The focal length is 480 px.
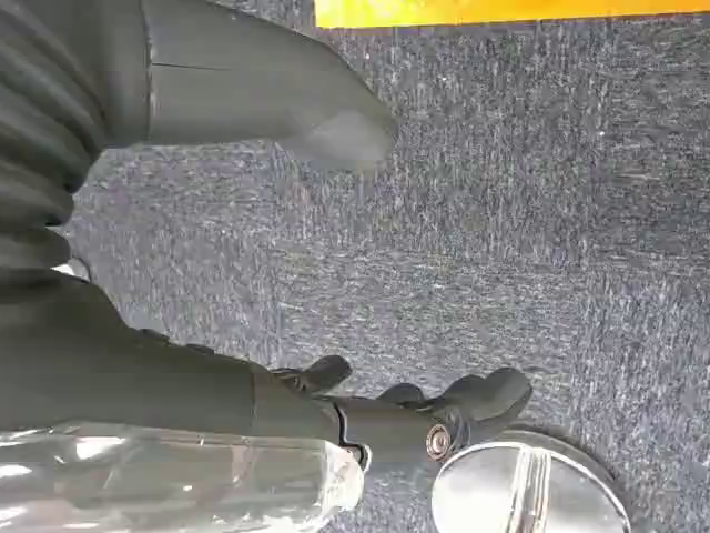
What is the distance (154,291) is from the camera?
0.99 meters

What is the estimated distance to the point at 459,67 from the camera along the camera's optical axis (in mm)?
600

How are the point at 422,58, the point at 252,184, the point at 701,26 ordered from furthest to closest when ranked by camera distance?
1. the point at 252,184
2. the point at 422,58
3. the point at 701,26

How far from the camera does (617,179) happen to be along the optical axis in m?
0.55

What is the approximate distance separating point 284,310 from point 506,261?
395 mm

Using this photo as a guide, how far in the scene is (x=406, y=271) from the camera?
71.8 centimetres

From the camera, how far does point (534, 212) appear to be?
1.996 feet

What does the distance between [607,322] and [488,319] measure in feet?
0.52

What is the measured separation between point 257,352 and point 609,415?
1.976 ft

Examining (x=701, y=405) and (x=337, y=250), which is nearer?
(x=701, y=405)

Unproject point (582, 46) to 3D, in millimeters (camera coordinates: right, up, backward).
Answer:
(263, 255, -530)

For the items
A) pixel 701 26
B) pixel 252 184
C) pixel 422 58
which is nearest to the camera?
pixel 701 26

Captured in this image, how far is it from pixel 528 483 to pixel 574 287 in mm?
309

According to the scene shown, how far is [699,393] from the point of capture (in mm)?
576

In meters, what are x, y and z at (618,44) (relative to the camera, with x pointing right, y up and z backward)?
(0.297, 0.250, -0.513)

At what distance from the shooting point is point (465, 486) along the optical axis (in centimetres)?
74.6

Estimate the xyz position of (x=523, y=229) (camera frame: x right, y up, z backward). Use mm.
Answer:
(224, 49, -622)

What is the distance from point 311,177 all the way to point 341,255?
13.0cm

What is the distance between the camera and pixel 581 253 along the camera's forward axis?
596mm

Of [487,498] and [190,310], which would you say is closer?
[487,498]

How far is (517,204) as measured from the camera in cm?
61.5

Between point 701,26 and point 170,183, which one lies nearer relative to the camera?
point 701,26

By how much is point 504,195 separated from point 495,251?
0.255 ft
